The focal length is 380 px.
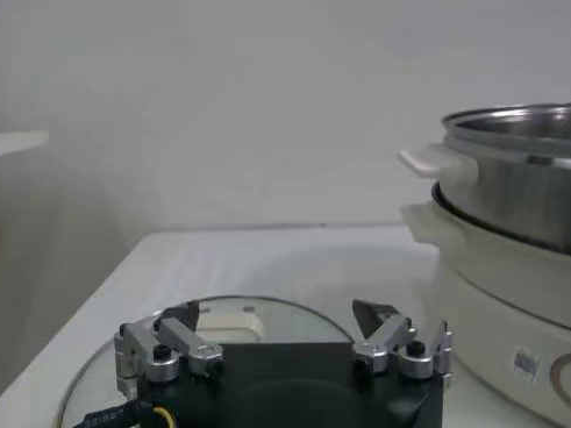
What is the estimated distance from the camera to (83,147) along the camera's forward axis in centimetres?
66.7

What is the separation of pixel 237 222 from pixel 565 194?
21.00 inches

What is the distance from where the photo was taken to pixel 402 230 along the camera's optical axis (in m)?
0.69

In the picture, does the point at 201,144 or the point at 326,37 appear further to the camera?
the point at 201,144

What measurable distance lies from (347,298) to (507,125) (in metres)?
0.27

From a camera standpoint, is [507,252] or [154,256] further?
[154,256]

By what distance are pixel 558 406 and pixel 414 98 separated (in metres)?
0.49

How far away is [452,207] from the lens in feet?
1.15

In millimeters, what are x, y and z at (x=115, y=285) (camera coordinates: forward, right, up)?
(526, -242, -102)

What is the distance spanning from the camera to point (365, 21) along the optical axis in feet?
2.00

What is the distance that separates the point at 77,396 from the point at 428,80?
648mm

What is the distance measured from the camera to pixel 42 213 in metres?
0.71

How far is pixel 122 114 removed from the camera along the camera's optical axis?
650 millimetres

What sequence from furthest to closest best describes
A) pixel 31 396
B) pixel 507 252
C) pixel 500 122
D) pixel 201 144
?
pixel 201 144 > pixel 500 122 > pixel 31 396 > pixel 507 252

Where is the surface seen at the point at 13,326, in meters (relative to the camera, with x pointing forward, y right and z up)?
(0.788, -0.598, -0.247)

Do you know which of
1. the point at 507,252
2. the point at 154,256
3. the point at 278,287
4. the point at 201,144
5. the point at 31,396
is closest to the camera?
the point at 507,252

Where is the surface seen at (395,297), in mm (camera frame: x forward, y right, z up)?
(490, 138, -105)

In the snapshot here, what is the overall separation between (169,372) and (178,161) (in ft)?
1.89

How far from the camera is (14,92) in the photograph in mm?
636

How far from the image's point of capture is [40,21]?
1.975 feet

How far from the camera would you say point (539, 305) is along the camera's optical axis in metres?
0.28

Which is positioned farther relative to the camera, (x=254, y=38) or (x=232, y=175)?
(x=232, y=175)

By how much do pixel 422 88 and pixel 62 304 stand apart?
31.93 inches
